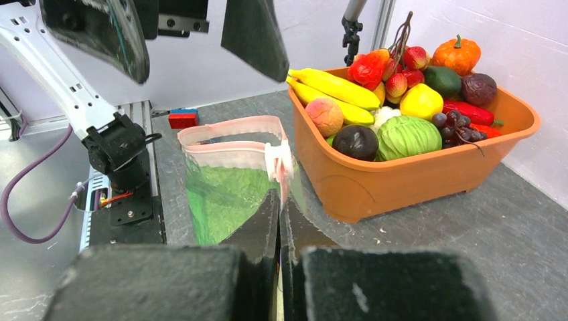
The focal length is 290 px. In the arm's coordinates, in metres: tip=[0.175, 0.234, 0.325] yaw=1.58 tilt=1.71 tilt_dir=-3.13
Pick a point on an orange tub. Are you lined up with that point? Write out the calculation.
Orange tub: pixel (364, 188)
Spot straight below the gripper: below the picture
Gap right in the picture ~ 0.126 m
Gap up in the picture ~ 0.188 m
Picture right, in the arm's axes = (cos(yaw), sin(yaw)) = (cos(1.58), sin(1.58)) = (-0.009, 1.000)
Picture up, in the arm's axes = (-sin(yaw), cos(yaw)) = (-1.000, -0.009)
Move = gap right * picture right + gap up * picture up = 0.126 * (-0.009, 1.000) + 0.188 * (-1.000, -0.009) = (-0.189, 0.124) m
New position = tip + move = (0.175, 0.234) + (-0.189, 0.124) = (-0.014, 0.358) m
Length of the move = sqrt((-0.189)**2 + 0.124**2) = 0.226 m
Lined up (within 0.02 m)? 0.226 >= 0.02, so no
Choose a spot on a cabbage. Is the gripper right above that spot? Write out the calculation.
Cabbage: pixel (408, 136)
Spot straight below the gripper: below the picture
Gap right in the picture ~ 0.179 m
Gap up in the picture ~ 0.218 m
Picture right, in the arm's axes = (cos(yaw), sin(yaw)) = (cos(1.58), sin(1.58)) = (-0.009, 1.000)
Picture up, in the arm's axes = (-sin(yaw), cos(yaw)) = (-1.000, -0.009)
Move = gap right * picture right + gap up * picture up = 0.179 * (-0.009, 1.000) + 0.218 * (-1.000, -0.009) = (-0.220, 0.177) m
New position = tip + move = (0.175, 0.234) + (-0.220, 0.177) = (-0.045, 0.411) m
Length of the move = sqrt((-0.220)**2 + 0.177**2) = 0.282 m
Lined up (within 0.02 m)? 0.282 >= 0.02, so no
